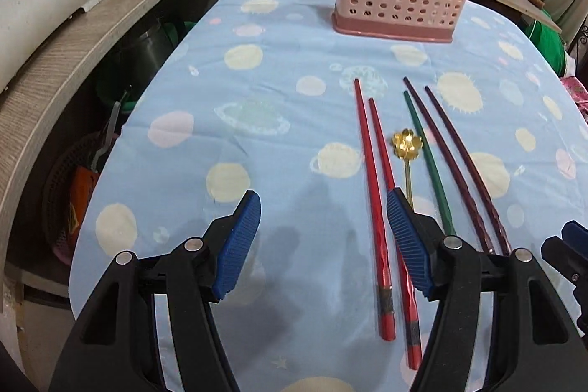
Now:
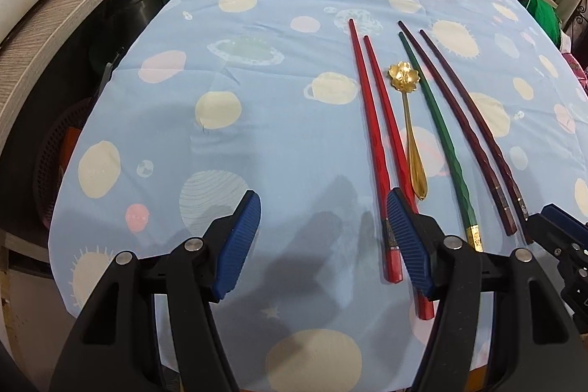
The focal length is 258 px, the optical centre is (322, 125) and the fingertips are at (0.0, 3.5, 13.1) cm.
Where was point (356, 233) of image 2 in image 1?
[354, 298]
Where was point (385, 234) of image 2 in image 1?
[382, 299]
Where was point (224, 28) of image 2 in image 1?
[230, 89]
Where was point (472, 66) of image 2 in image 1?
[475, 122]
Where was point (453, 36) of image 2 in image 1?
[458, 89]
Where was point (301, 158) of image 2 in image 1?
[306, 232]
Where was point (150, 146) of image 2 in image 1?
[164, 213]
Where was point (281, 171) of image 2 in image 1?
[288, 244]
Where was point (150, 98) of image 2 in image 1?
[161, 163]
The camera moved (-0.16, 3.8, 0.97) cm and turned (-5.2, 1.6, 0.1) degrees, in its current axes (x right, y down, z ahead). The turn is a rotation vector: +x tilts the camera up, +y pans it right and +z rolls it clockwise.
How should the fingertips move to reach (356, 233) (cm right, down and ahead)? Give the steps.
Same point in image 1: (354, 298)
Lens distortion: too large to triangulate
Depth ~ 14.0 cm
Right of the camera ~ 2.0 cm
Down from the camera ~ 6.3 cm
Offset = (right, down, depth) - fingertips = (2.0, 6.3, 14.0) - (0.0, 3.5, 13.1) = (2.0, 2.8, 0.9) cm
Between the fingers? no
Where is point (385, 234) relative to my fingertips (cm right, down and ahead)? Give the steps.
Same point in image 1: (382, 299)
Lens distortion: too large to triangulate
Depth ~ 13.9 cm
Right of the camera ~ 3.8 cm
Down from the camera ~ 6.4 cm
Offset = (right, down, depth) - fingertips = (3.8, 6.4, 13.9) - (0.0, 3.5, 13.1) = (3.8, 2.9, 0.8) cm
Between the fingers? no
